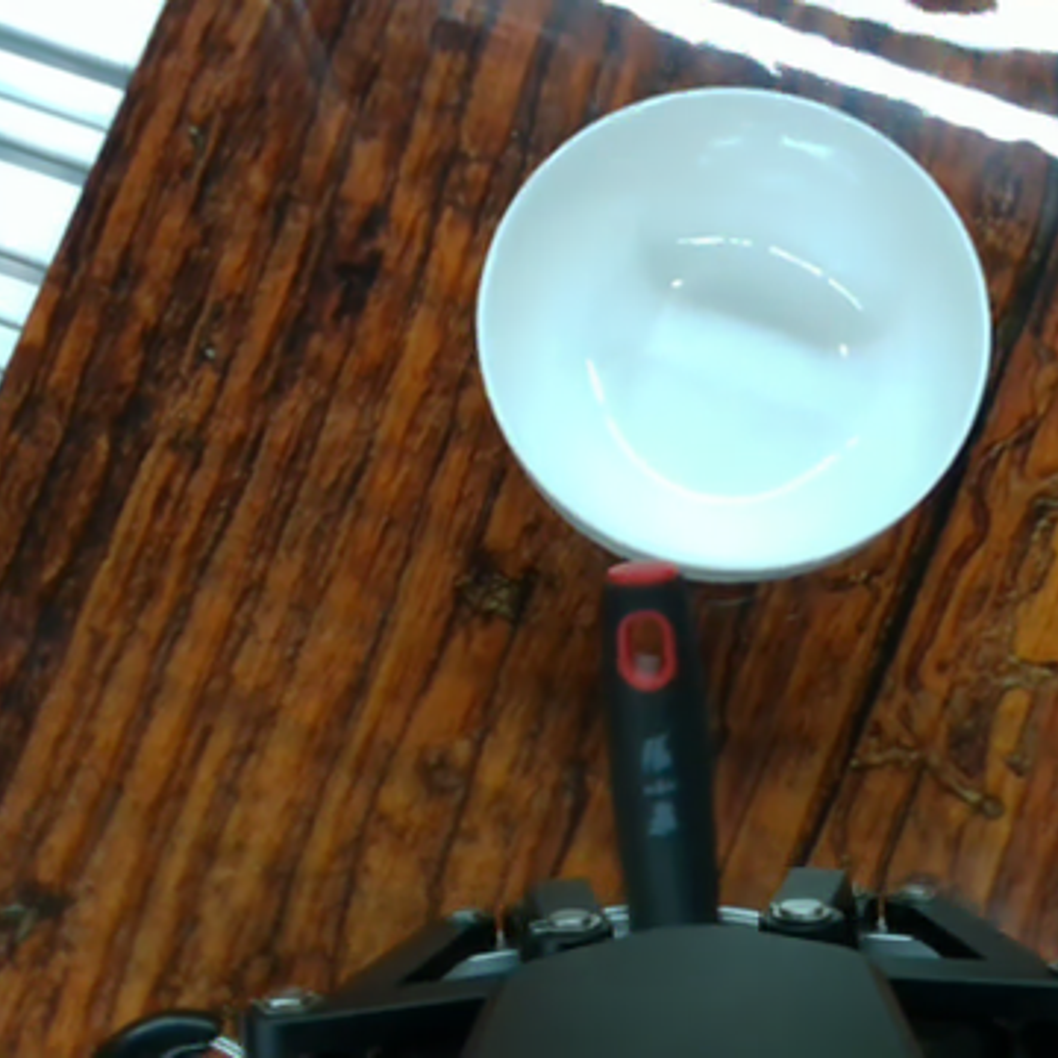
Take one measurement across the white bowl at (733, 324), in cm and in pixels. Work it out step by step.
True size ≈ 15.6 cm
Edges: (518, 460), (949, 202)
Apparent size = √((949 − 518)² + (460 − 202)²) = 502 px
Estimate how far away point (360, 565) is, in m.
0.452
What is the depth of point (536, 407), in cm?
41.4
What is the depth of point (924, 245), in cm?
42.0
